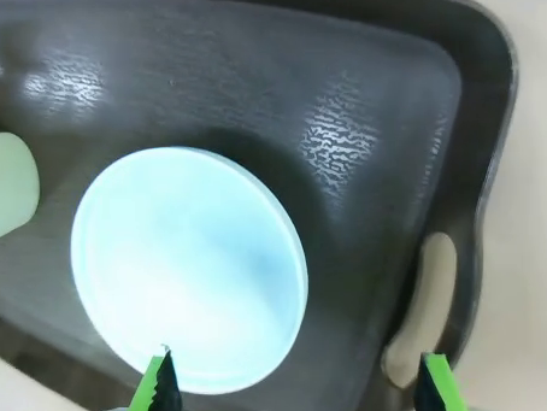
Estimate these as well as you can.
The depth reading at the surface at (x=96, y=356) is 28.3cm.
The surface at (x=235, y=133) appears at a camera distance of 21.7cm.
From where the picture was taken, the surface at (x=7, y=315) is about 30.7cm away.
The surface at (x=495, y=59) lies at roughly 15.9cm from the camera.
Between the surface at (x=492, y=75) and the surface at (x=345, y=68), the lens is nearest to the surface at (x=492, y=75).
